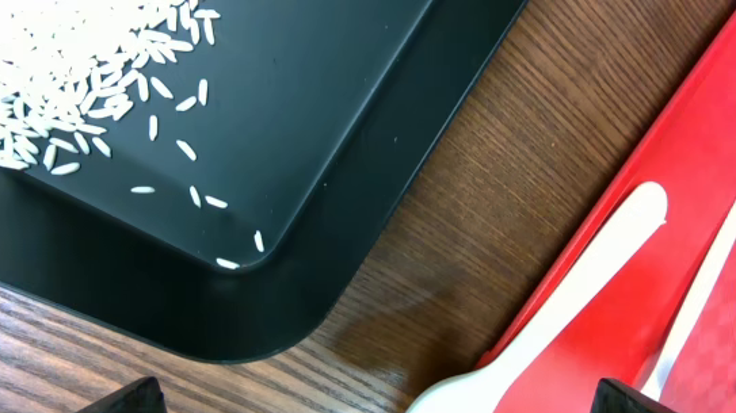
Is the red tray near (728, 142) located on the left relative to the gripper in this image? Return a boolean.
false

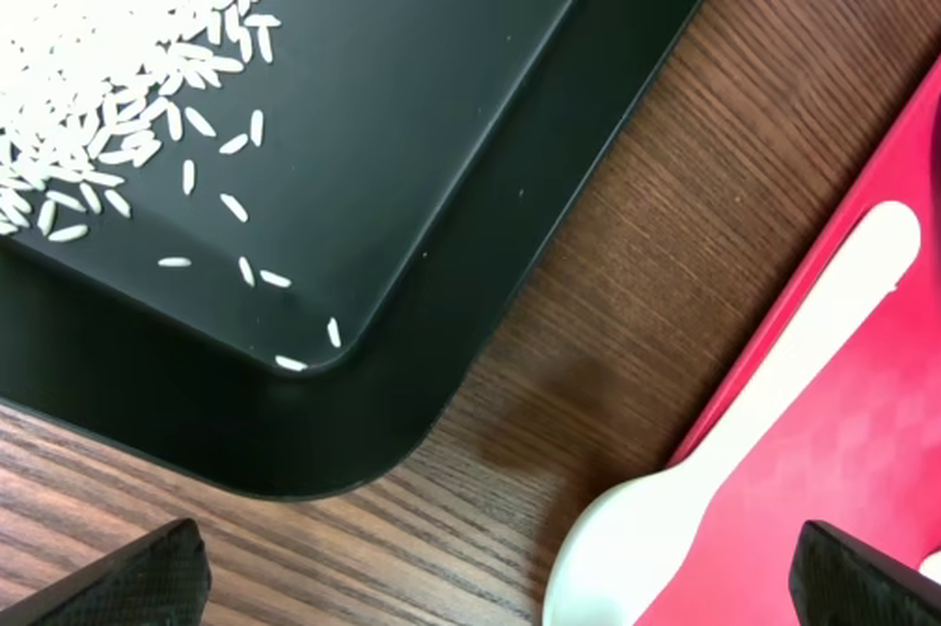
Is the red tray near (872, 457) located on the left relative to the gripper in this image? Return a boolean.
false

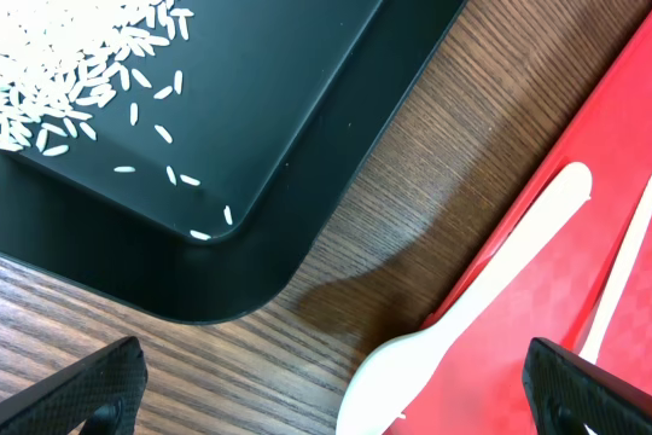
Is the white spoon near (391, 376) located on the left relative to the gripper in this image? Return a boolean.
false

